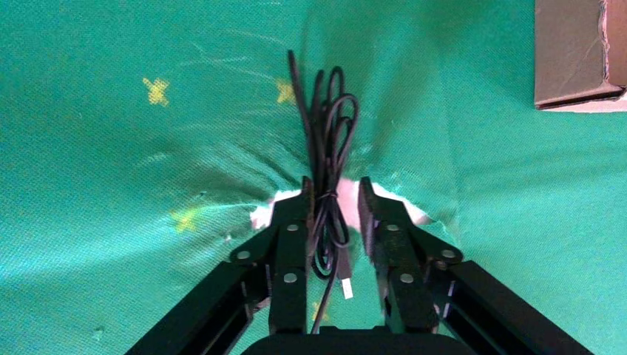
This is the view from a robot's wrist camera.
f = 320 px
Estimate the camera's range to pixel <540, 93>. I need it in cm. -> That's 19.9 centimetres.
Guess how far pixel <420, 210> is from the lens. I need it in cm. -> Roughly 19.3 centimetres.
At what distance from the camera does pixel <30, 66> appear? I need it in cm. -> Its depth is about 15.3 centimetres.
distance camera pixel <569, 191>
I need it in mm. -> That's 213 millimetres.
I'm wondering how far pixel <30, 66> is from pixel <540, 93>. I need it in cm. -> About 28.1 centimetres.
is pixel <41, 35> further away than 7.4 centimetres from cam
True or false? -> true
